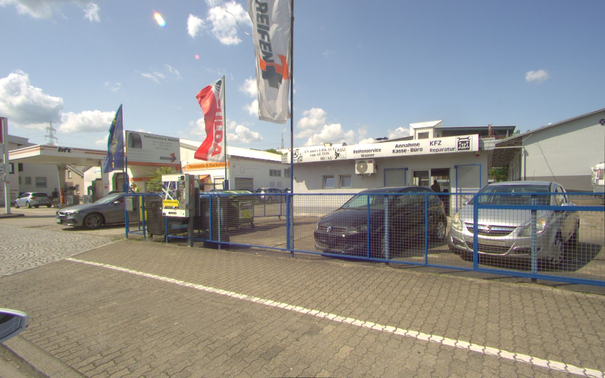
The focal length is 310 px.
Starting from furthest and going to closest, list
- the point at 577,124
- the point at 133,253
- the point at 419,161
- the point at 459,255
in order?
1. the point at 577,124
2. the point at 419,161
3. the point at 133,253
4. the point at 459,255

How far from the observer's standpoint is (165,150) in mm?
10557

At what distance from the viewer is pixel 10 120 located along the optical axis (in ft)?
66.4

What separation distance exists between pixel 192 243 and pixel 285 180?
30188 millimetres

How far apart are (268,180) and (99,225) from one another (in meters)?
23.5

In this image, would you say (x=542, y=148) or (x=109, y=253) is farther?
(x=542, y=148)

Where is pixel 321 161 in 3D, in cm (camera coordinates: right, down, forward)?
(95, -163, 1568)

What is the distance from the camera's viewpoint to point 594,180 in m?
21.3

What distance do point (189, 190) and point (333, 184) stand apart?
11200mm

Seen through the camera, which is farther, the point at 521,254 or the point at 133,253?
the point at 133,253

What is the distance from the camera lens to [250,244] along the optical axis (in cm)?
842

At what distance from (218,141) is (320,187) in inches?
239

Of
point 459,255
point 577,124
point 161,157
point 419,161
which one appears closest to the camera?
point 459,255

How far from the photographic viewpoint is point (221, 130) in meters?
12.8

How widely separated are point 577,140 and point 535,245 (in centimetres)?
2896

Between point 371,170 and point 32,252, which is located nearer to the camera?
point 32,252

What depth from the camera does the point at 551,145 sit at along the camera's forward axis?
26.7m

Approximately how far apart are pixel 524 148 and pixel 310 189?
22.4m

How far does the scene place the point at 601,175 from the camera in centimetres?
2056

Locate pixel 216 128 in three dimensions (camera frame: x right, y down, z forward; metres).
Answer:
(-3.57, -2.59, 12.70)

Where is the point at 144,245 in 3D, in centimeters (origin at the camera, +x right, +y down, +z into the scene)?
(-414, 128, 808)

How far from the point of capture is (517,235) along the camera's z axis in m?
5.02

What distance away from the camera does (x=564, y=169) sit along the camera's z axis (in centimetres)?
2631
